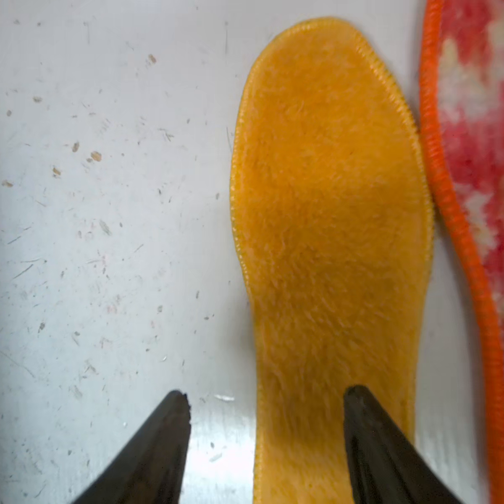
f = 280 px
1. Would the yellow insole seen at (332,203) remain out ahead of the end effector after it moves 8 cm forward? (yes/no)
no
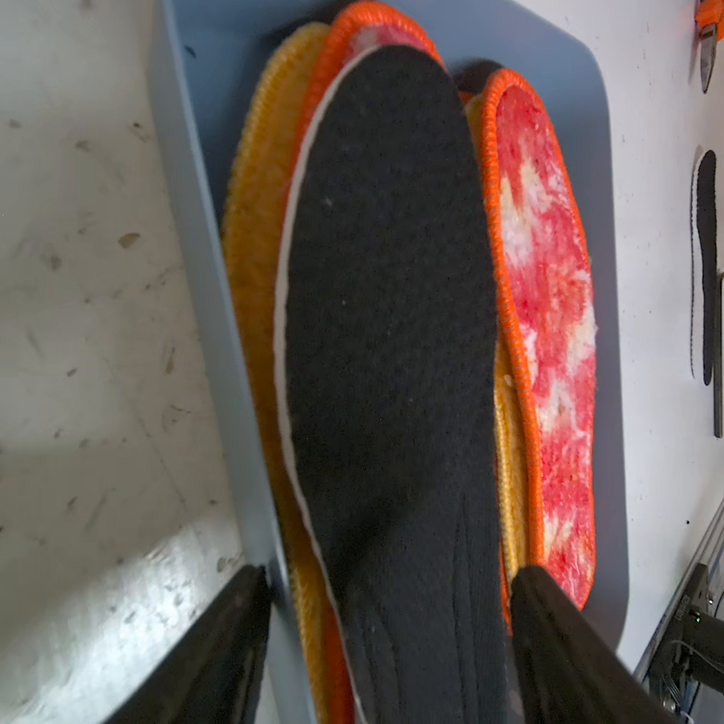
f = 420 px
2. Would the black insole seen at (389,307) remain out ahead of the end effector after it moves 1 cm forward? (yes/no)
yes
